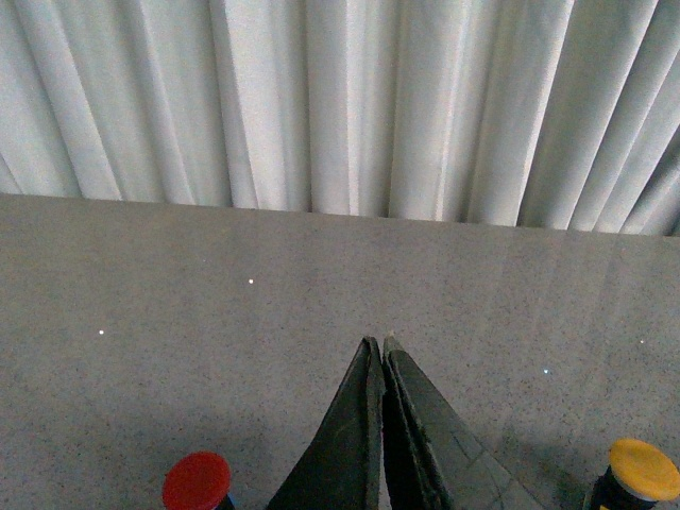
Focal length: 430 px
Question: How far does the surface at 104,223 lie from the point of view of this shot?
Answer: ~692mm

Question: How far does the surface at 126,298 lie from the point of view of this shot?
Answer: ~515mm

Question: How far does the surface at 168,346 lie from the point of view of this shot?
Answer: ~442mm

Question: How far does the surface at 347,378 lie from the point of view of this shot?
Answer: ~83mm

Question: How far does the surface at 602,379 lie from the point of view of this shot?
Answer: ~407mm

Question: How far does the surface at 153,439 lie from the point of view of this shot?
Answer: ~348mm

